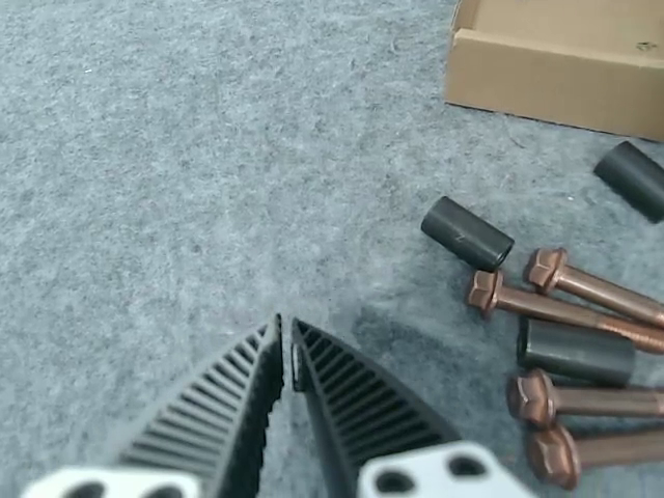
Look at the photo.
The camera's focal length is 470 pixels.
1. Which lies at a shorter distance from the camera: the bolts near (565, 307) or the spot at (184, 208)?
the bolts near (565, 307)
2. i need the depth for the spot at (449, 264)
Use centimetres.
18.6 centimetres
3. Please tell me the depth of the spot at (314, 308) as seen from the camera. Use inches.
7.2 inches
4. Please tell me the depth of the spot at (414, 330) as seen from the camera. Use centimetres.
17.8 centimetres
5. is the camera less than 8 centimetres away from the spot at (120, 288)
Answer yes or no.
no
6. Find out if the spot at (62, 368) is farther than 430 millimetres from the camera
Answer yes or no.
no
